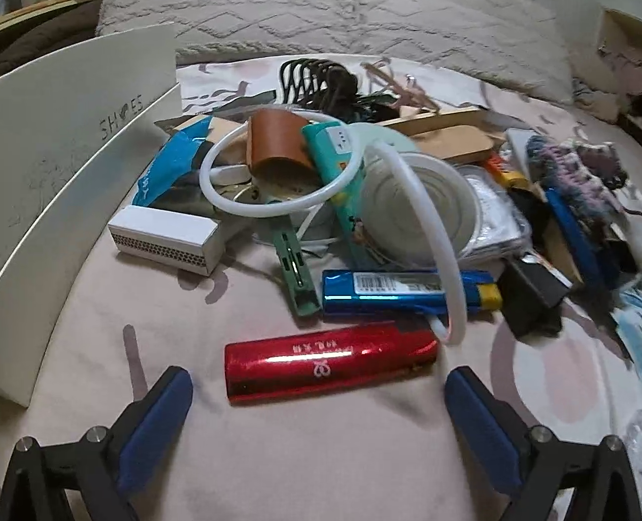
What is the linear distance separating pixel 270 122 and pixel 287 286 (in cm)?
8.5

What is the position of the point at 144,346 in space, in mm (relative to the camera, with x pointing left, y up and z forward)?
(71, -33, 103)

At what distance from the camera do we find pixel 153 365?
98 mm

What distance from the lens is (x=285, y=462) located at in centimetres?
8.0

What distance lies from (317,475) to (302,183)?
120 mm

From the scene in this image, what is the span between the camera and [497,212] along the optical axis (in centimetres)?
14.4

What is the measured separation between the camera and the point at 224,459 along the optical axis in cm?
7.8

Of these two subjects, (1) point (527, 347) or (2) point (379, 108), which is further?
(2) point (379, 108)

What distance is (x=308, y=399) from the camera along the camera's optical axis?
0.315 feet

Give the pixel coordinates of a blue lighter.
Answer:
[399,291]

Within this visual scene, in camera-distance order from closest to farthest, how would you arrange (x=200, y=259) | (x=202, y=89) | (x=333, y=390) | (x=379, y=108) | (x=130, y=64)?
1. (x=333, y=390)
2. (x=200, y=259)
3. (x=130, y=64)
4. (x=379, y=108)
5. (x=202, y=89)

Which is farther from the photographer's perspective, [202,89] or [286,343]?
[202,89]

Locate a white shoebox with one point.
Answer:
[39,178]

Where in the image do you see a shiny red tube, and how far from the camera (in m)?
(330,362), 0.098 m

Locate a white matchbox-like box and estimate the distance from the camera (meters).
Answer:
(167, 239), 0.122 meters

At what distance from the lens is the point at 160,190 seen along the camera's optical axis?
138 millimetres

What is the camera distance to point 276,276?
13.3 cm

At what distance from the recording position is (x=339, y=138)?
0.457 feet

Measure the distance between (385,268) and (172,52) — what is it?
0.276m

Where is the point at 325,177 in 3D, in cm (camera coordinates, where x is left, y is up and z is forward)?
(-0.2, 3.7, 13.3)

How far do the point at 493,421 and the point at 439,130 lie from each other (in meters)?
0.193
